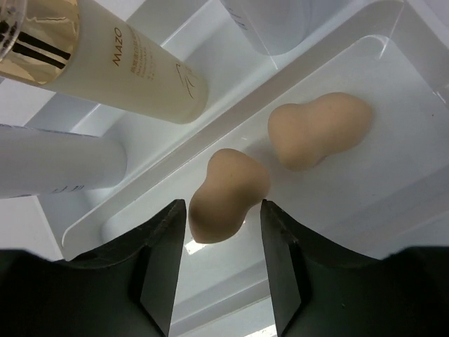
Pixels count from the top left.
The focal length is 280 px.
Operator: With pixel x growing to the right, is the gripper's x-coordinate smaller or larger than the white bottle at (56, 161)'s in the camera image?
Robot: larger
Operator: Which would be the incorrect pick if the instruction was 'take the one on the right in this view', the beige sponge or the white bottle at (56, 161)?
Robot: the white bottle
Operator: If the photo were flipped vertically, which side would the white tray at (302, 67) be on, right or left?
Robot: right
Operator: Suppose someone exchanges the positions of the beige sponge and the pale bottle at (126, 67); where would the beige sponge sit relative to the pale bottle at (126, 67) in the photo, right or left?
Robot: left
